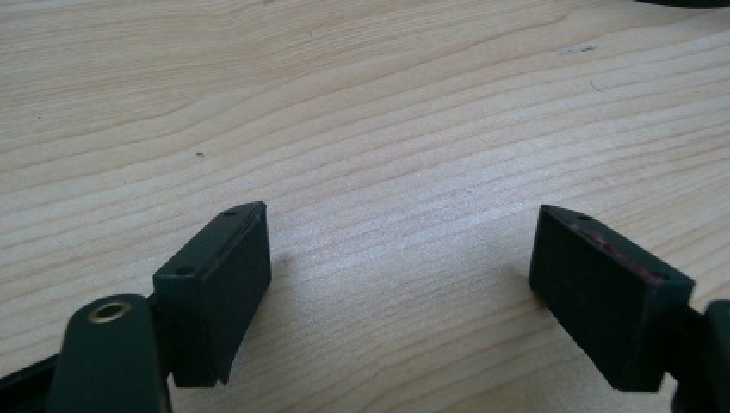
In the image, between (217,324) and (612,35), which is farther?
(612,35)

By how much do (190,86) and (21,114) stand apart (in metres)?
0.06

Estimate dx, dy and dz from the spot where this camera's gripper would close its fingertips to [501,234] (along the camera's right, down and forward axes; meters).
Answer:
(0.032, 0.001, 0.001)

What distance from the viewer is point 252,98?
0.457 feet

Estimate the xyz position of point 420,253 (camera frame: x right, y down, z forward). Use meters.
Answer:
(0.017, 0.014, 0.112)

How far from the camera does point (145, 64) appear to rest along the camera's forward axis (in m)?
0.15

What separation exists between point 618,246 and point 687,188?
0.08 metres

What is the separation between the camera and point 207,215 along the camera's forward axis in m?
0.12

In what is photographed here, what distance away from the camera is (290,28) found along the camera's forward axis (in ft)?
0.52

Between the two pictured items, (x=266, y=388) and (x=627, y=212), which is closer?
(x=266, y=388)

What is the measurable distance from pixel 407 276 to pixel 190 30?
137 mm

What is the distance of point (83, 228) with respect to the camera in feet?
0.38

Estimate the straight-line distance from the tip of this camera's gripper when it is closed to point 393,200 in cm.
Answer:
1.1

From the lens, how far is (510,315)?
4.07 inches

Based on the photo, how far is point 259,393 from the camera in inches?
3.70

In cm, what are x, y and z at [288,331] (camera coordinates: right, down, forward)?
(-2.1, 3.4, 10.1)

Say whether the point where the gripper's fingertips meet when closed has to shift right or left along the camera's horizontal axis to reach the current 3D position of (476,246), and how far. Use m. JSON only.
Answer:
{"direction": "right", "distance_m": 0.024}

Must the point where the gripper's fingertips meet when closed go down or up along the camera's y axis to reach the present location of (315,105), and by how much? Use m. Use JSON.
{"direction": "up", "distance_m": 0.045}

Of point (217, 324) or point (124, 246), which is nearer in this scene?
point (217, 324)

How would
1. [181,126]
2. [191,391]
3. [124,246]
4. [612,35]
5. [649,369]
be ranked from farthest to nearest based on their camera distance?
[612,35], [181,126], [124,246], [191,391], [649,369]

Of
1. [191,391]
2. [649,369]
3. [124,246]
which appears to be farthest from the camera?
[124,246]

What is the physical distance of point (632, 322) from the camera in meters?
0.06

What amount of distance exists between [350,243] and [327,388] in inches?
1.57

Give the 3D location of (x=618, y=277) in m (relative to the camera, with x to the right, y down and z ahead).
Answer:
(0.042, 0.012, 0.062)

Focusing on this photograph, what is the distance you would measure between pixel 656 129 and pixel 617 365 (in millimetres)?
109

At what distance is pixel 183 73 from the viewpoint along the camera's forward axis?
0.14 meters

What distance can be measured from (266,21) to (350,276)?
11.9cm
